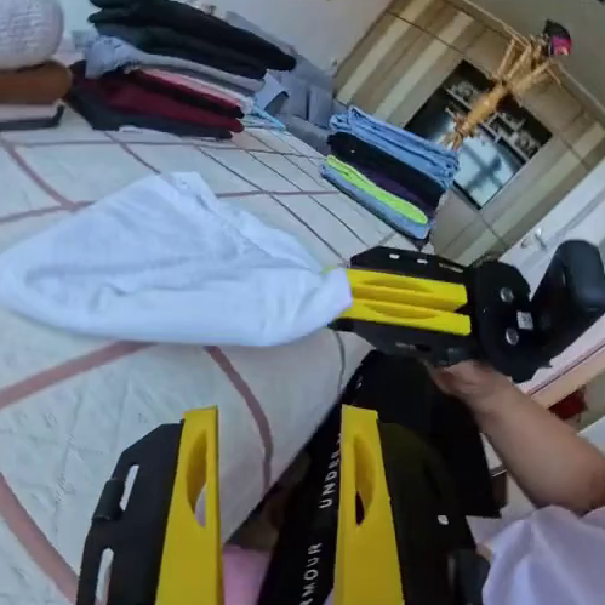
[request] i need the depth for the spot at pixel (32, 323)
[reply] The camera is 23.7 cm from the spot at pixel (32, 323).
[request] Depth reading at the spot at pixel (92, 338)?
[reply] Maybe 26.2 cm.
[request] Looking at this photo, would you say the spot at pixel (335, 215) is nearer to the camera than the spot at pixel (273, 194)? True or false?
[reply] false
